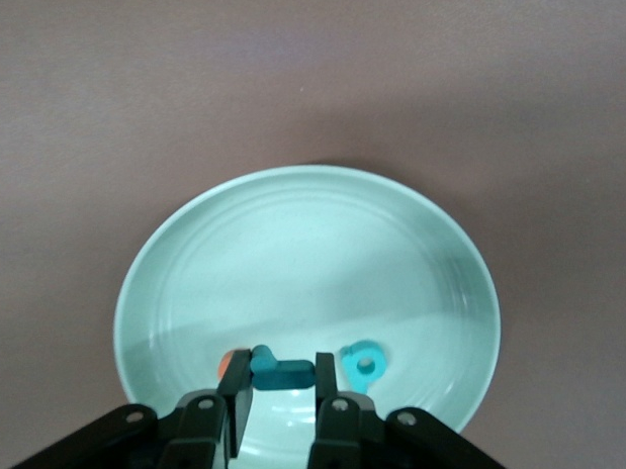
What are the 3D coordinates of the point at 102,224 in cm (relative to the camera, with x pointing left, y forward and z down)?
(11.2, 20.6, -0.5)

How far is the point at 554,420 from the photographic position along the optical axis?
25.2 cm

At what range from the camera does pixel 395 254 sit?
20.9cm

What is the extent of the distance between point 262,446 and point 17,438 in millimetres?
157

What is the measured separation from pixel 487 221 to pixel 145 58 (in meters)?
0.192

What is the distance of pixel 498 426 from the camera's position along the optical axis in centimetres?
25.2

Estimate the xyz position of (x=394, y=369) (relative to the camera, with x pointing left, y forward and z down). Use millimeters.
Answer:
(-48, 231, 80)

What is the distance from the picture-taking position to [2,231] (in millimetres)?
206

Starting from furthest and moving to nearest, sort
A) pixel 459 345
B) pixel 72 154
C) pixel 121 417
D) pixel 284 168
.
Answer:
1. pixel 459 345
2. pixel 72 154
3. pixel 284 168
4. pixel 121 417

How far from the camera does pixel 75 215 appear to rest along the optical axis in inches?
8.06

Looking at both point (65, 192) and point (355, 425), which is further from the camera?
point (65, 192)

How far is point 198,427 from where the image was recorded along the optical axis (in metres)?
0.107

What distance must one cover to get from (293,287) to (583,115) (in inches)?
6.78

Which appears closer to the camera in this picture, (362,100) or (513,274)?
(362,100)

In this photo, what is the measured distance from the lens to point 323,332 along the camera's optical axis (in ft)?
0.732

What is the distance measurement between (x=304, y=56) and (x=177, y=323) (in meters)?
0.154

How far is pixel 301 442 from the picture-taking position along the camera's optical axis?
242 millimetres

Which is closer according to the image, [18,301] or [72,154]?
[72,154]

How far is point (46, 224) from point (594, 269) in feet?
0.994

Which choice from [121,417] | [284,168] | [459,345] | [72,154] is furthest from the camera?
[459,345]

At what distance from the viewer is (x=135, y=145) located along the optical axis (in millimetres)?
195

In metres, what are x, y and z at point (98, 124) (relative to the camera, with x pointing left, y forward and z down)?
(0.106, 0.191, -0.054)

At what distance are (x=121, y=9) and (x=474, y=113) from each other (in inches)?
6.85
